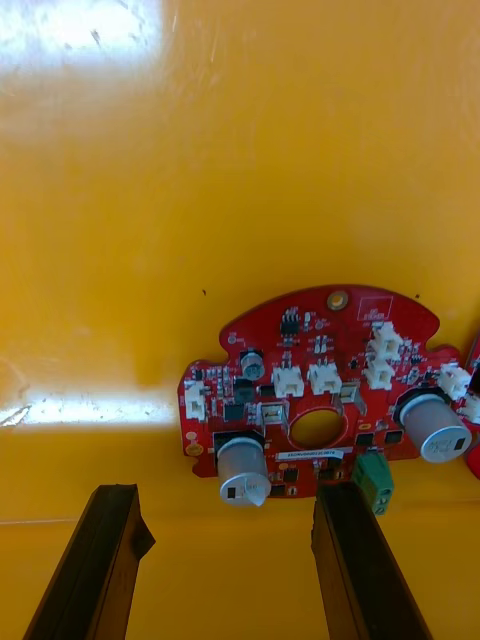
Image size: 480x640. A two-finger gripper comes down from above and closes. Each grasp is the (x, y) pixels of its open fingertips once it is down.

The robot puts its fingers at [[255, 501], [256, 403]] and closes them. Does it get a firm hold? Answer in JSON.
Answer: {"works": true}

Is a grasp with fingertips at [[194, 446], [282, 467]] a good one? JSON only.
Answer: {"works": true}

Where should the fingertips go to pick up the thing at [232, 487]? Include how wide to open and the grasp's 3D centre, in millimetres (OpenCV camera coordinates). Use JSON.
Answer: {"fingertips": [[183, 467], [296, 448]], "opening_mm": 38, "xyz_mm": [3, 49, 129]}

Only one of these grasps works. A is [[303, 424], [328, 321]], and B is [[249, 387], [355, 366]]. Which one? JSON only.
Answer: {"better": "A", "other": "blocked"}

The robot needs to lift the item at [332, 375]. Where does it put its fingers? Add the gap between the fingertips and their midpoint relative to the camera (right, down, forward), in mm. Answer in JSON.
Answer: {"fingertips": [[299, 412], [308, 337]], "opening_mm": 29, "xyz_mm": [22, 20, 118]}

